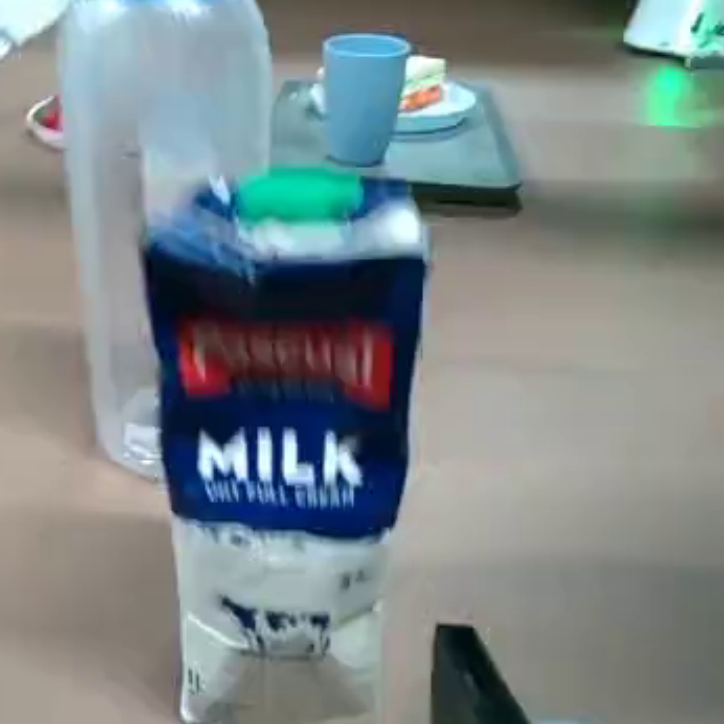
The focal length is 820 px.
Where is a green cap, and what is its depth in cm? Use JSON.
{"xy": [287, 193], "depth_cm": 22.7}
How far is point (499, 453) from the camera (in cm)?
43.9
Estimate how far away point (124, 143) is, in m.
0.321
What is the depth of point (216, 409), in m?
0.217
